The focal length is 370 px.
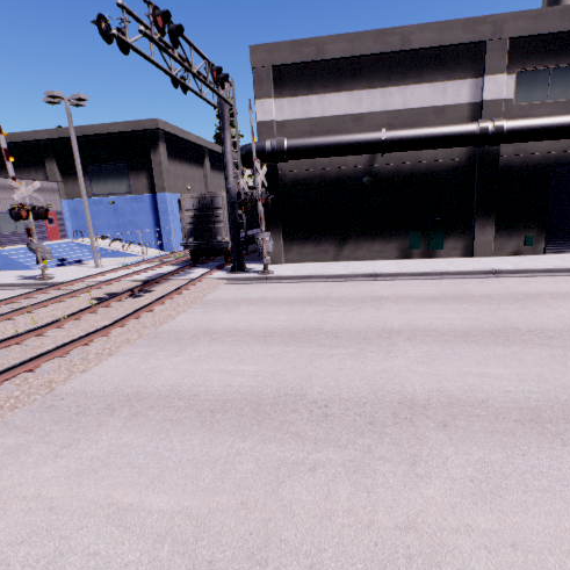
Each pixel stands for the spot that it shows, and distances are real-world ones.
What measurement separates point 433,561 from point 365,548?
2.06 feet

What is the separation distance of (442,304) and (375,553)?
959 centimetres

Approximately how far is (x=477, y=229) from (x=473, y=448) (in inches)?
655

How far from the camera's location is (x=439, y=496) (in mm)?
4045

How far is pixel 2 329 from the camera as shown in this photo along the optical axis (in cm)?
1169

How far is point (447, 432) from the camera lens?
5.19 m

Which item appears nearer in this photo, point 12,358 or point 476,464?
point 476,464

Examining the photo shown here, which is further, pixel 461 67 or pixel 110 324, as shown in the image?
pixel 461 67

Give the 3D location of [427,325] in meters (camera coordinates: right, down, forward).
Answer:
(3.87, 1.12, 9.88)

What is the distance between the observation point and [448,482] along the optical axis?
424 centimetres

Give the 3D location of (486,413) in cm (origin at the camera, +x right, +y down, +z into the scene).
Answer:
(314, 201, 558)

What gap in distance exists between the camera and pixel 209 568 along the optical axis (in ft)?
11.2

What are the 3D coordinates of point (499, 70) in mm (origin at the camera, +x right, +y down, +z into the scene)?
(9952, -9878, 17399)

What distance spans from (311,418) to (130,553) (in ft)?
9.79

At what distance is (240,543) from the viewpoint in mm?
3637

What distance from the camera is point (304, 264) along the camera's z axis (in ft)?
67.7

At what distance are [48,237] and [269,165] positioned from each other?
23.4m

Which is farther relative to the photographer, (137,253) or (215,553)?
(137,253)

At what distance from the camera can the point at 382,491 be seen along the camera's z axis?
4.18 m

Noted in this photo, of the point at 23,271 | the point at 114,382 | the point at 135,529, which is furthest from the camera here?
the point at 23,271

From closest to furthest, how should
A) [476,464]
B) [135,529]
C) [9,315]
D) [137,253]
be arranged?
[135,529] → [476,464] → [9,315] → [137,253]

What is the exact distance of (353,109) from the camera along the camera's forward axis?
750 inches

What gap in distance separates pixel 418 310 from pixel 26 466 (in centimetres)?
1005
